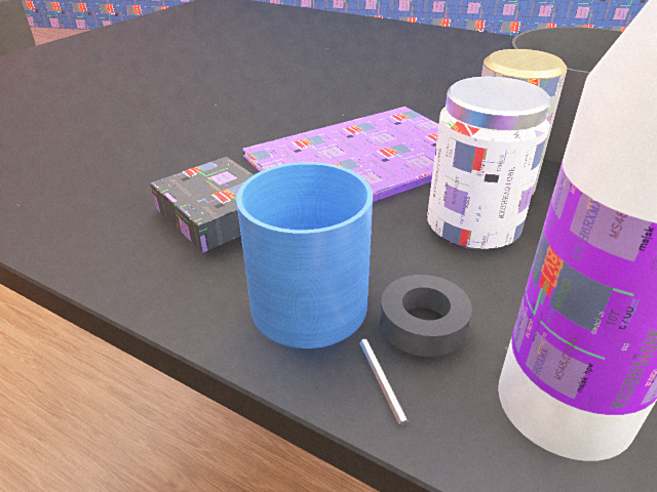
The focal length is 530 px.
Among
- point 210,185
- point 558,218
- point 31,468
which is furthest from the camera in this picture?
point 31,468

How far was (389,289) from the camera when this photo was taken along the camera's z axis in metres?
0.36

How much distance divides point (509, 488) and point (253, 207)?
220 mm

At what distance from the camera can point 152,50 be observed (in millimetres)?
869

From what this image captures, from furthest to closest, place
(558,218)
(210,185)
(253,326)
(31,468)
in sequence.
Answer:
1. (31,468)
2. (210,185)
3. (253,326)
4. (558,218)

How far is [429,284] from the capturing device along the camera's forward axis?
1.198 ft

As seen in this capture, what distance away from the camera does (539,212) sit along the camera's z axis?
47.1cm

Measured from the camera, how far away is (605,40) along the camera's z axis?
610 millimetres

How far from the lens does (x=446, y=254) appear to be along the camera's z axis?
0.42 metres

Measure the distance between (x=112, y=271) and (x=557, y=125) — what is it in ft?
1.44

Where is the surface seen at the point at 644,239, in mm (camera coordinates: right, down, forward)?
(119, -3, 198)

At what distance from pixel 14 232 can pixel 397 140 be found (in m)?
0.38

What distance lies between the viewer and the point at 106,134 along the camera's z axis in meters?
0.61

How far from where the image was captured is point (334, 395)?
314 millimetres

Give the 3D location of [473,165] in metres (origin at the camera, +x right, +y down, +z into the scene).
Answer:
(0.105, -0.058, 0.381)

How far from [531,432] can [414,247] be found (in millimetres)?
181

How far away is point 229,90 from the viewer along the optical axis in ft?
2.36

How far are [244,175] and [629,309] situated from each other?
33.6 cm

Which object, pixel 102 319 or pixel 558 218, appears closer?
pixel 558 218

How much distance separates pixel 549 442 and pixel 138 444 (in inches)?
38.56

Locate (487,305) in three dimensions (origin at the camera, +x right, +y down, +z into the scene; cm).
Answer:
(11.3, 4.3, 37.5)

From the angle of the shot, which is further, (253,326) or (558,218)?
(253,326)

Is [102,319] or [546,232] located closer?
[546,232]
